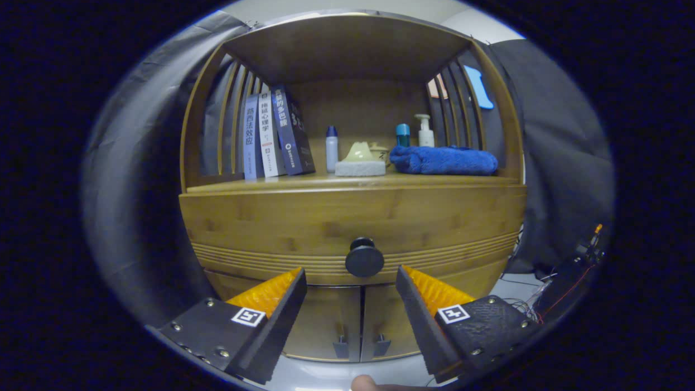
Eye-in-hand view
**dist the surface at column 393, row 144 to the countertop at column 304, row 183? (in m) Digits only.**
0.412

**Judging by depth only, is the round dark knob at column 364, row 257 nearer to the viewer than the pump bottle at column 425, row 131? Write 1 for yes and 0 for no.**
1

**i need the depth for the countertop at column 304, row 183
(in m) Digits only.**
0.198

